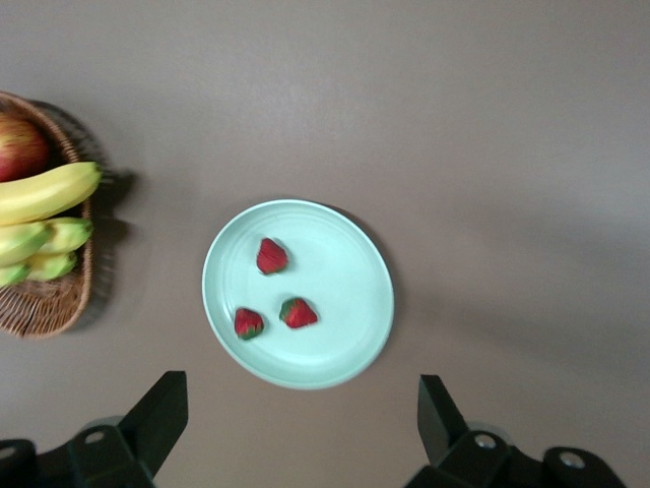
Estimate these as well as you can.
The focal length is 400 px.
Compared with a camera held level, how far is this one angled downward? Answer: ~72°
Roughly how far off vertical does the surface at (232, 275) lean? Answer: ~71°
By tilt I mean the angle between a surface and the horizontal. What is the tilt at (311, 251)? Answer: ~2°
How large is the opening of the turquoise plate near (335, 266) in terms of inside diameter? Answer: ~18.9 centimetres
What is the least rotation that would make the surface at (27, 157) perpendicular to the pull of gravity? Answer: ~87°
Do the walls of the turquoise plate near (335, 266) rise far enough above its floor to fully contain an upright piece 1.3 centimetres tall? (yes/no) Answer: yes
